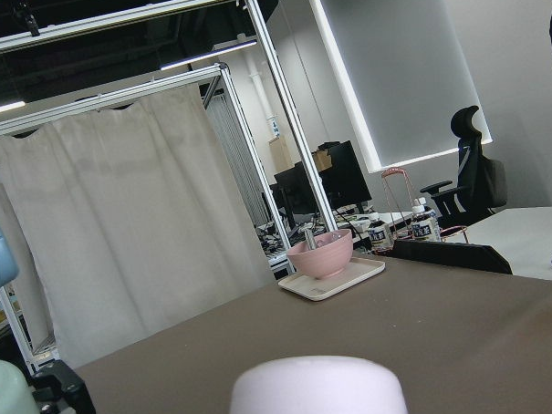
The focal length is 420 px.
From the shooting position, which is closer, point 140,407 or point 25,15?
point 140,407

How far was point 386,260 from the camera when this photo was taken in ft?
3.711

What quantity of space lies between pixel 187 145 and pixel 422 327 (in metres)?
1.479

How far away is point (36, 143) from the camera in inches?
69.62

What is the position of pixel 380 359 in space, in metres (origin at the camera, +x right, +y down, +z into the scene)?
(0.156, 0.229, 0.631)

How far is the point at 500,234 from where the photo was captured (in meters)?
1.335

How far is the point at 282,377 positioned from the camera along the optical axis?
127 mm

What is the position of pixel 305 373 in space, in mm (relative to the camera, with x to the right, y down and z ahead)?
(9, 50, 126)

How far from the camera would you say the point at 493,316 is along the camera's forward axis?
629 millimetres

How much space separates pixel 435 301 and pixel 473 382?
27.3 cm

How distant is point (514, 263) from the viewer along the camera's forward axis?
106.2 cm

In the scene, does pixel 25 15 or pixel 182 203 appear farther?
pixel 182 203

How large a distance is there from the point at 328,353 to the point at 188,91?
1.560 m

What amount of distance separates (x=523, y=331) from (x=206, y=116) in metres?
1.674

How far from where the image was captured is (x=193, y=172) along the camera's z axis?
1.909m

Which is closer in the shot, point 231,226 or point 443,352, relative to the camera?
point 443,352

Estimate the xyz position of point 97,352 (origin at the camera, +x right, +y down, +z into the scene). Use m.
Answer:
(-0.732, 0.596, 1.738)

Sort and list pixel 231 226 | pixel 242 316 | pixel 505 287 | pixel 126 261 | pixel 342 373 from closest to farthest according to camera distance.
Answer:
pixel 342 373 → pixel 505 287 → pixel 242 316 → pixel 126 261 → pixel 231 226

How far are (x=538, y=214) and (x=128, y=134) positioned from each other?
164.2cm

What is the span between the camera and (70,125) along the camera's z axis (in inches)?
70.63

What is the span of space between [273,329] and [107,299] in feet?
3.616

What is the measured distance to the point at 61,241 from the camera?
1.747 m

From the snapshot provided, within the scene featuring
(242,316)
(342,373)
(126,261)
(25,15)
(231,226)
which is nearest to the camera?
(342,373)
